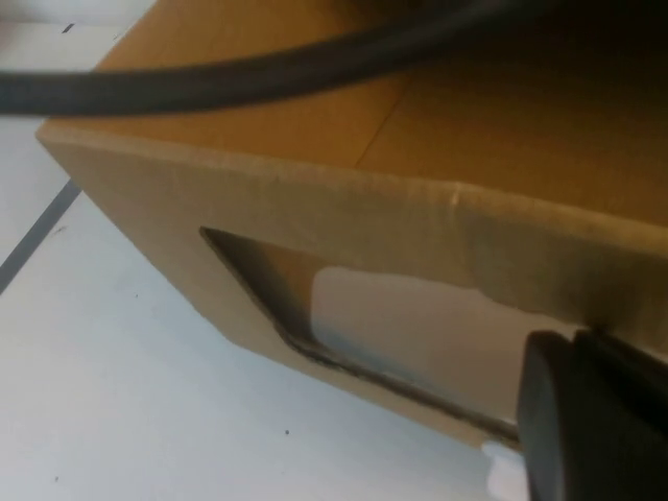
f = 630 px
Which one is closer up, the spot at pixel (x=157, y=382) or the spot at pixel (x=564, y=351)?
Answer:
spot at pixel (x=564, y=351)
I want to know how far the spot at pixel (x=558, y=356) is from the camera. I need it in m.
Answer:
0.095
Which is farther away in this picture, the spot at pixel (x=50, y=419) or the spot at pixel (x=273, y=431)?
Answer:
spot at pixel (x=50, y=419)
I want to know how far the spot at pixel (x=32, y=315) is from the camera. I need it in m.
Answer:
0.515
